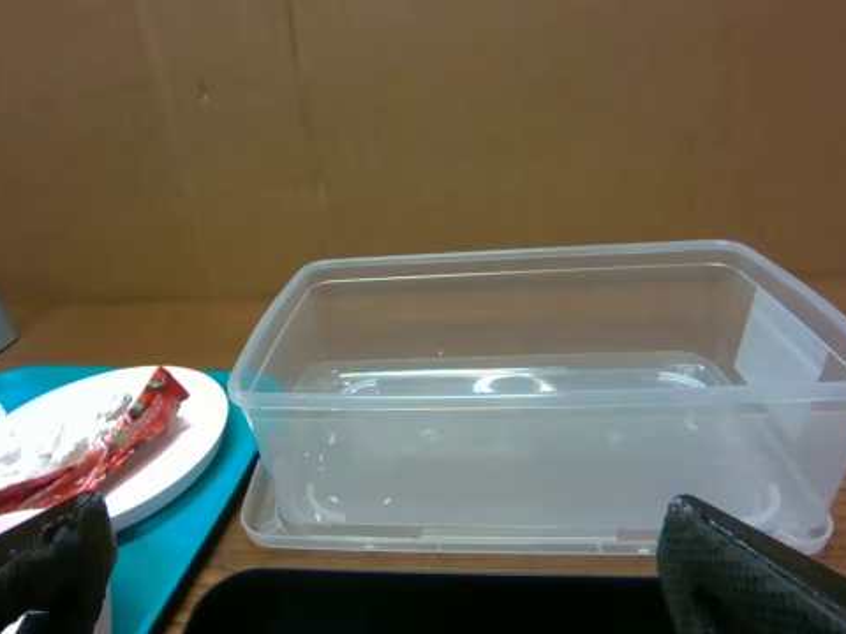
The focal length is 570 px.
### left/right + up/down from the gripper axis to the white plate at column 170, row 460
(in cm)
It's 15.0 cm to the left and 18.6 cm down in the gripper's frame.

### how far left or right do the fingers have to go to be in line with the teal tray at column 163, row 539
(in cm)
From here, 13.2 cm to the left.

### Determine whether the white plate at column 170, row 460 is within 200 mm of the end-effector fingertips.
No.

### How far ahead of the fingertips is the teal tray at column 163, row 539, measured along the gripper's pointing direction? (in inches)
Approx. 7.1 in.

